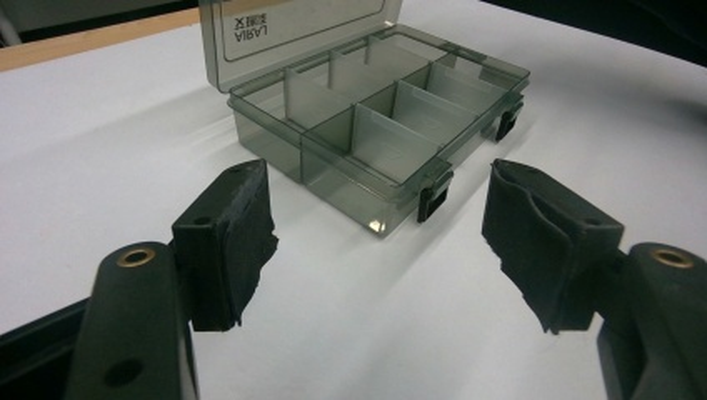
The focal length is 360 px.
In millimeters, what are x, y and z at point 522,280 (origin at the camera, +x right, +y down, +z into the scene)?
(41, 20, 88)

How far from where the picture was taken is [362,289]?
18.2 cm

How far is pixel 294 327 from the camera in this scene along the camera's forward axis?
164mm

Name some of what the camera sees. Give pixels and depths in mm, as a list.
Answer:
- box [379,125]: 225 mm

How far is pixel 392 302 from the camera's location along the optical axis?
0.18 meters

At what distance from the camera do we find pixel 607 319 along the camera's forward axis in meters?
0.07

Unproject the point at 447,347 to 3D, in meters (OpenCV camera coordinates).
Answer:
(0.043, 0.067, 0.164)

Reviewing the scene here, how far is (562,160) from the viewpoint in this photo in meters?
0.28

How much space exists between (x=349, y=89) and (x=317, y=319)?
0.615 feet

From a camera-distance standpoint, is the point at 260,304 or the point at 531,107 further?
the point at 531,107

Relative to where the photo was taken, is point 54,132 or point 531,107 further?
point 531,107

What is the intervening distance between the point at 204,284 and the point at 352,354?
0.333ft

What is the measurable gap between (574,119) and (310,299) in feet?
0.97

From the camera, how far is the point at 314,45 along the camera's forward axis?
0.28 m

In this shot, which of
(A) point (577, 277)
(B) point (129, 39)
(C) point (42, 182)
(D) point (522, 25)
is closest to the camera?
(A) point (577, 277)

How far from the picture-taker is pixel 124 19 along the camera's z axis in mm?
1392

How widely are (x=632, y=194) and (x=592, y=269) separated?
0.24 meters

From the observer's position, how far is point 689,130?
0.33m
